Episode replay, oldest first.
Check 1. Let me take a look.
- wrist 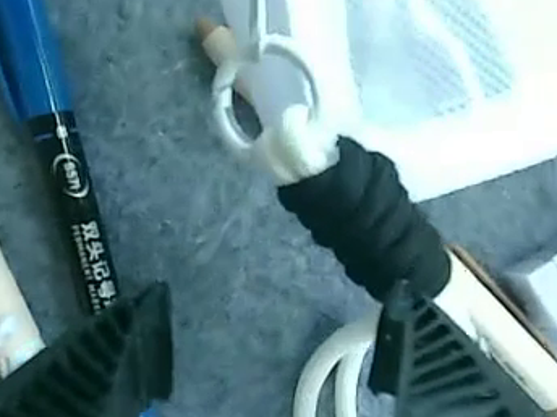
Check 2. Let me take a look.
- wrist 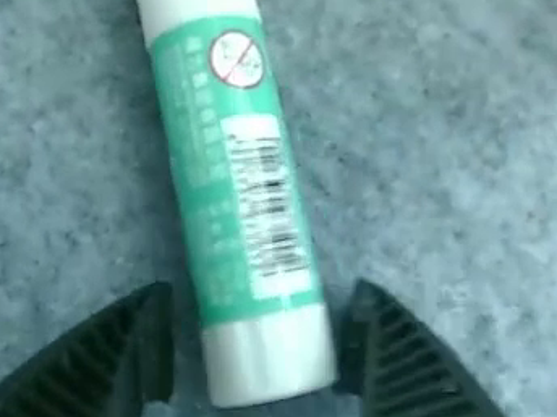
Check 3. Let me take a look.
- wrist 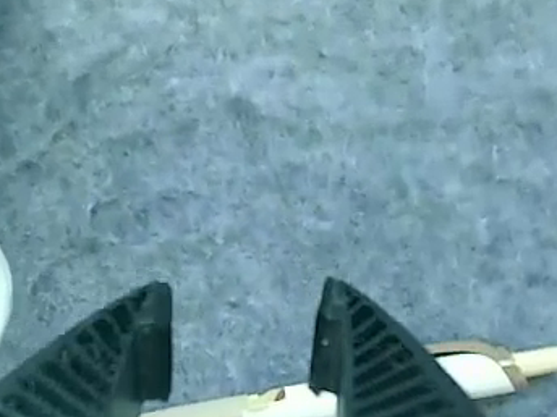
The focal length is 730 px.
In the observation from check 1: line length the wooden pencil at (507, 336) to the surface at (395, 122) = 0.06 m
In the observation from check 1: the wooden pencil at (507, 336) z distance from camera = 0.19 m
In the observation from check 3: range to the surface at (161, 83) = 0.20 m
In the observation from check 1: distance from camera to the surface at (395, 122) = 0.18 m
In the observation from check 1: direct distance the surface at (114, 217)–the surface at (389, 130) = 0.07 m
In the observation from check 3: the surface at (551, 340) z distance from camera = 0.18 m
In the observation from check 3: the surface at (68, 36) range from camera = 0.21 m
